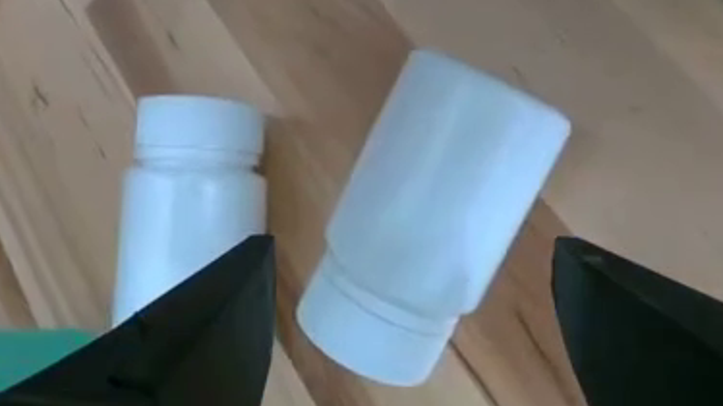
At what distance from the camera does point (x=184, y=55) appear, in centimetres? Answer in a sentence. The distance from the camera to point (x=184, y=55) comes out to 21.1 centimetres.
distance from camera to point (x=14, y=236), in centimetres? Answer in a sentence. Point (x=14, y=236) has a depth from the camera of 24.9 centimetres.
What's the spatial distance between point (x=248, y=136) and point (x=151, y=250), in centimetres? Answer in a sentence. Measured in 3D, the distance from point (x=248, y=136) to point (x=151, y=250) is 3.9 centimetres.
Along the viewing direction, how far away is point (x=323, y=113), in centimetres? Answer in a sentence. The depth of point (x=323, y=113) is 18.6 centimetres.
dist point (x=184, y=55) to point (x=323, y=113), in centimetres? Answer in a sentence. Taking depth into account, point (x=184, y=55) and point (x=323, y=113) are 6.0 centimetres apart.
